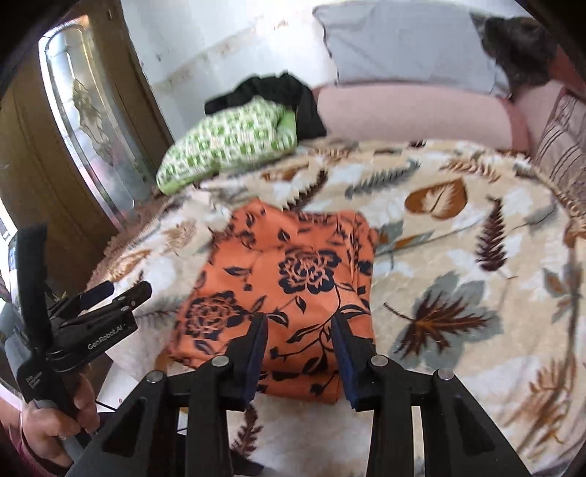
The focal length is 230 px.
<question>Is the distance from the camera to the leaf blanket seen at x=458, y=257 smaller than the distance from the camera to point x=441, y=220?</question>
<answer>Yep.</answer>
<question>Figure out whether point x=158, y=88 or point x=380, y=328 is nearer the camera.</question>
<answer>point x=380, y=328</answer>
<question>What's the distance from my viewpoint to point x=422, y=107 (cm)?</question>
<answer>46.5</answer>
